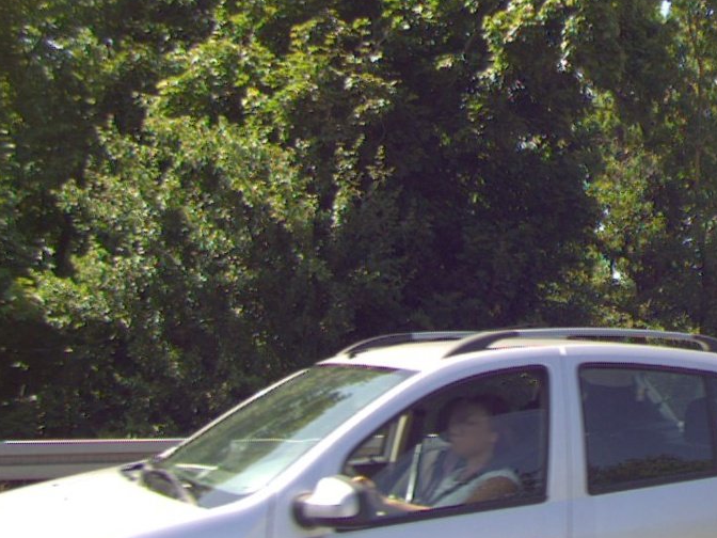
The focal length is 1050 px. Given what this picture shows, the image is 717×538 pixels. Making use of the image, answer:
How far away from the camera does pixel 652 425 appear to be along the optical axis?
3.74 meters

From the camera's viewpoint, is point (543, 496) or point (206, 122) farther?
point (206, 122)

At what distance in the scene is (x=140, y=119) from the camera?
1556cm

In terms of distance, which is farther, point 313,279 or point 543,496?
point 313,279

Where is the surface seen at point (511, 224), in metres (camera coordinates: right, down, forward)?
(2.28, -0.64, 15.54)

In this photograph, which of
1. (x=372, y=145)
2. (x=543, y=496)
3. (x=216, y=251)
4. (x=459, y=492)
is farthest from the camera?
(x=372, y=145)

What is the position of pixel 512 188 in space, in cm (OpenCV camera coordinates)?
(247, -123, 1660)

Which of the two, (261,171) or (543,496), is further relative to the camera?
(261,171)

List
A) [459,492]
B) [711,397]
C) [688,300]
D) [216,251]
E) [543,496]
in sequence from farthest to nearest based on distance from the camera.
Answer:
[688,300] > [216,251] > [711,397] > [459,492] > [543,496]

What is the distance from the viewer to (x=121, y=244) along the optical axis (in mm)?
15745

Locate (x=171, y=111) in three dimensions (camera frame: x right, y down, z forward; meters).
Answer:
(-2.52, -2.06, 15.47)

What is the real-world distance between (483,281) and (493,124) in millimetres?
2443

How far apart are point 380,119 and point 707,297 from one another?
624 centimetres

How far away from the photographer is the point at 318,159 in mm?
15555

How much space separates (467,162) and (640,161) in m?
9.85

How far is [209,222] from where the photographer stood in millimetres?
13791

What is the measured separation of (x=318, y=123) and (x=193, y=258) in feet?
7.64

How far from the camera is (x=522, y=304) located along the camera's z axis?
1671 cm

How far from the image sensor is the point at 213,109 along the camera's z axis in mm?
15535

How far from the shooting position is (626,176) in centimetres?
2790

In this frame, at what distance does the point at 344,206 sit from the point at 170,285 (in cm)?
235

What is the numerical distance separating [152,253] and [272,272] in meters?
2.15

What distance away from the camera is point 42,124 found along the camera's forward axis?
1925 centimetres
